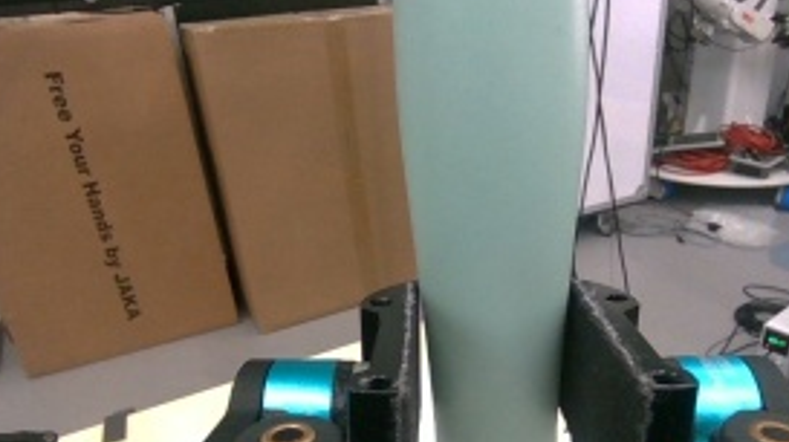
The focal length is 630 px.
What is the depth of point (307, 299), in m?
2.049
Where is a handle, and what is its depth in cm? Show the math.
Pixel: (495, 255)
Edge pixels: (417, 255), (570, 255)
Span in the image = 570 - 417 = 153 px
True span ≈ 2.2 cm
Depth = focal length × true span / span in the image = 630 × 2.2 / 153 = 9.1 cm
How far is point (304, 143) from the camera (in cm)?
183.3
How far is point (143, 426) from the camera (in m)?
0.609
